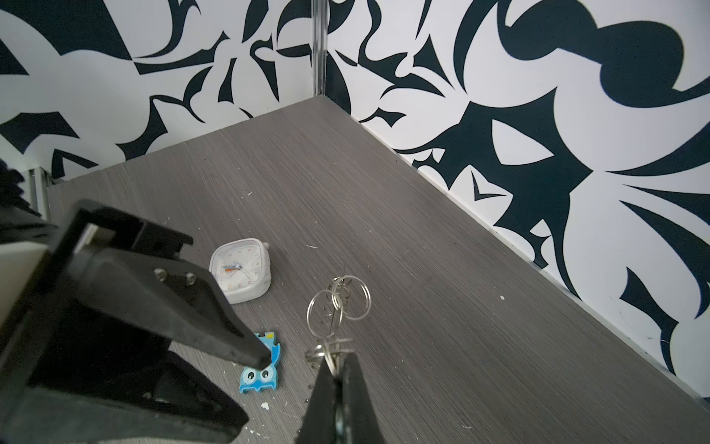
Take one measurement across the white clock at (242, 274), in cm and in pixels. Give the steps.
Physical span ≈ 9.8 cm
Edges: (235, 240), (248, 300)
Apparent span = √((248 − 235)² + (300 − 240)²) = 61 px
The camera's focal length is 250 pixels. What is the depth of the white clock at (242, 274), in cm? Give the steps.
Depth = focal length × physical span ÷ apparent span = 250 × 9.8 ÷ 61 = 40.2 cm
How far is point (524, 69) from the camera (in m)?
0.408
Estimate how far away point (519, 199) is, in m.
0.495
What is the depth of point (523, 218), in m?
0.505
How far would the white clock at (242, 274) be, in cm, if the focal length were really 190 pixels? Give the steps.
Depth = focal length × physical span ÷ apparent span = 190 × 9.8 ÷ 61 = 30.5 cm
